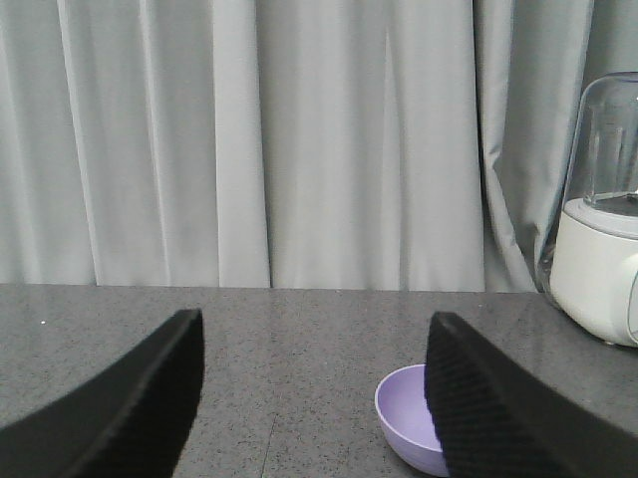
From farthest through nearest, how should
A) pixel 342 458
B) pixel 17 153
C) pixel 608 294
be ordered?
pixel 17 153 > pixel 608 294 > pixel 342 458

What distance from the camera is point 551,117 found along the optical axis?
31.12 inches

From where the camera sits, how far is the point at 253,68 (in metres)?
0.76

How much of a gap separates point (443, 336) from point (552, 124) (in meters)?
0.79

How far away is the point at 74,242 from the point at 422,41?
692 millimetres

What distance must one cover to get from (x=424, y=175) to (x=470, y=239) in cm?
13.3

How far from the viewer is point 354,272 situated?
86.9 centimetres

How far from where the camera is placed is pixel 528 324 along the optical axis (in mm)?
743

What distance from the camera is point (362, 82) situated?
781 millimetres

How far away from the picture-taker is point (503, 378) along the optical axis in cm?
8.6

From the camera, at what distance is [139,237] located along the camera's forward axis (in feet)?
2.91

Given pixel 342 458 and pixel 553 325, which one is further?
pixel 553 325

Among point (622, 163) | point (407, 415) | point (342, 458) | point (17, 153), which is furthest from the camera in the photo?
point (17, 153)

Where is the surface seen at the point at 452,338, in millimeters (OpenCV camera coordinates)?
(28, 24, 101)

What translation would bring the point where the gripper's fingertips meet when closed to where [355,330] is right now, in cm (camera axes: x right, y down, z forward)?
(5.6, 13.0, 61.4)

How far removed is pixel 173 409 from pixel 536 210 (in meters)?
0.85

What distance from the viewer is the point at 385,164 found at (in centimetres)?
82.3

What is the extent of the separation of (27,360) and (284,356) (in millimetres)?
348

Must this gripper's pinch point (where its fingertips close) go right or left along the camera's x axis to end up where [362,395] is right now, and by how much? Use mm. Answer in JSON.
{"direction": "right", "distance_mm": 53}

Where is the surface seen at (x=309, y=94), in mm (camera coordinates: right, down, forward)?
(-14, -211, 802)

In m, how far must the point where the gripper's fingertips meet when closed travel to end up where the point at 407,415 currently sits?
0.45

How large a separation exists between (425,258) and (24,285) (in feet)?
2.40

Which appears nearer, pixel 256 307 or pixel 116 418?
pixel 116 418

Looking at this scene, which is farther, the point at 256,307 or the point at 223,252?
the point at 223,252

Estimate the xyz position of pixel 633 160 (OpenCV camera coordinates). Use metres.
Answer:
(0.469, -0.093, 0.734)

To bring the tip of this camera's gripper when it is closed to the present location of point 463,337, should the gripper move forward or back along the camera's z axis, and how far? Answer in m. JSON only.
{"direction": "back", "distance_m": 0.019}

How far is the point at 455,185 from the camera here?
80.9cm
